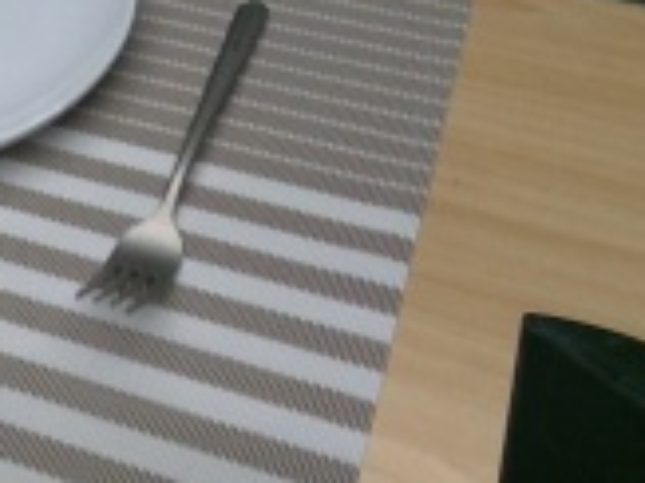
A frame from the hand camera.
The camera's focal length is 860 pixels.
Depth of the fork at pixel (184, 168) from the viewer? Report lengths in cm. Digits only.
Answer: 31.7
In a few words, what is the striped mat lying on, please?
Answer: A light wooden surface
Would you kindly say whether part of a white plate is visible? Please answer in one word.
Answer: Yes
Under 13 cm from the camera, the point at (21, 413)? (Y/N)
Answer: N.
Range to the point at (441, 192)? Report lengths in cm. Digits only.
Answer: 33.4
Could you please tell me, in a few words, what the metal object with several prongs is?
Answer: A fork
